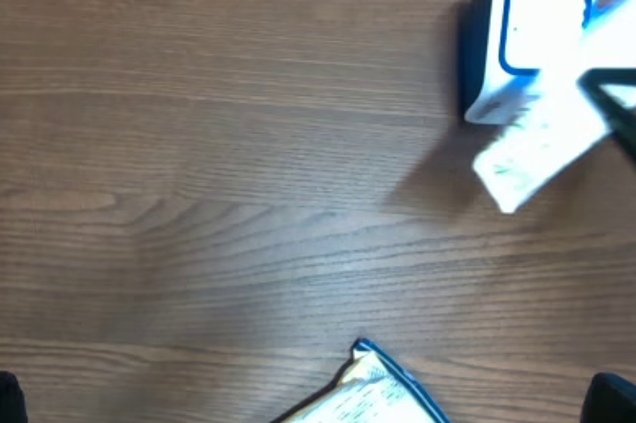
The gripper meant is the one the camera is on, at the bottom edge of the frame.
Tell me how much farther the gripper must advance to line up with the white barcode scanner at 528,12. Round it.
I'd say 37 cm.
